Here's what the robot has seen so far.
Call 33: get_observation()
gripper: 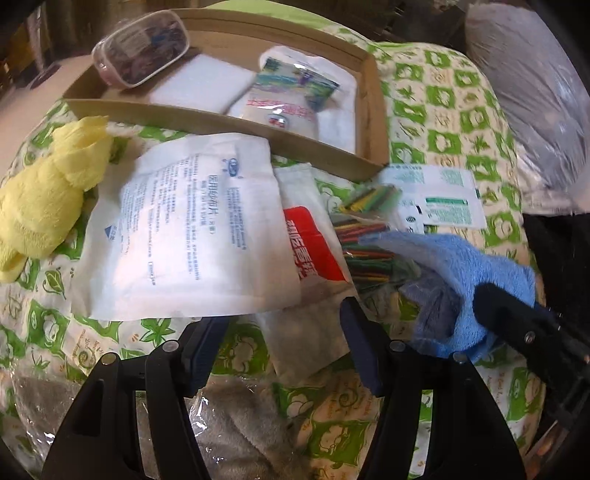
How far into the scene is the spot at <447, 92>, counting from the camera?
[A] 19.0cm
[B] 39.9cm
A
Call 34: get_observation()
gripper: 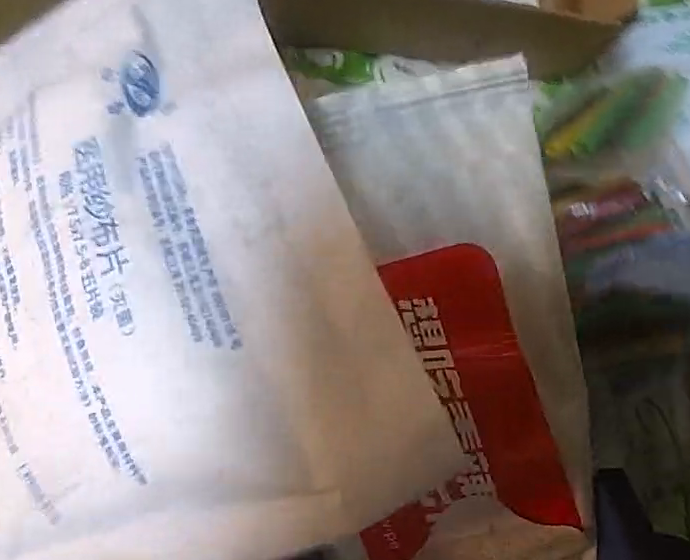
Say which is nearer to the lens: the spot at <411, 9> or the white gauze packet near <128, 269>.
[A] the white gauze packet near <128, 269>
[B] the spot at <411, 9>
A
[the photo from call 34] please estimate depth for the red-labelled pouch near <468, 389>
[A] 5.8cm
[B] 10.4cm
B
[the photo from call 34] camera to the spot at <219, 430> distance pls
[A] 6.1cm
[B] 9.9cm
B
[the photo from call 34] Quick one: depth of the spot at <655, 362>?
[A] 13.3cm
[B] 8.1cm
A
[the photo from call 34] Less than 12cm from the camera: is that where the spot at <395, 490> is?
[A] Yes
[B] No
A
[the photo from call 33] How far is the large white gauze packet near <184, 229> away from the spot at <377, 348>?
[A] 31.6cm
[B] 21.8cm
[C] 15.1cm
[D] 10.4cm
D
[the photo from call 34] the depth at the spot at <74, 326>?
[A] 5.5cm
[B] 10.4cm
B
